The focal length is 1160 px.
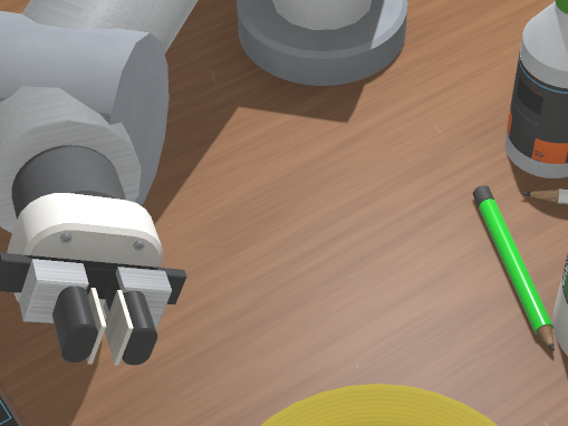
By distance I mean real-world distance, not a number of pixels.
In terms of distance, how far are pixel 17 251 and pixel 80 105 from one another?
0.302 ft

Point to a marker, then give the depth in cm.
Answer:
[514,265], 75.4 cm

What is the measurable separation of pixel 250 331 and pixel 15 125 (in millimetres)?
228

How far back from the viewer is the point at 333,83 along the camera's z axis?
880 mm

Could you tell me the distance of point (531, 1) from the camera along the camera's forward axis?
0.948 metres

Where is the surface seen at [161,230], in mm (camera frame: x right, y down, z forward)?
(-83, 12, 798)

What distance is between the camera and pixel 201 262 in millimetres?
778

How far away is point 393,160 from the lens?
32.88 inches

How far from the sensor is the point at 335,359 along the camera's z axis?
725 mm

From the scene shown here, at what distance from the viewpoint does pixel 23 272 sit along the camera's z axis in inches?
20.63

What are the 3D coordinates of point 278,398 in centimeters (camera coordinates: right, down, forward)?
(-0.3, 11.3, 70.8)

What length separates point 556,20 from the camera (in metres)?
0.740

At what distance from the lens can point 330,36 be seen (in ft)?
2.859
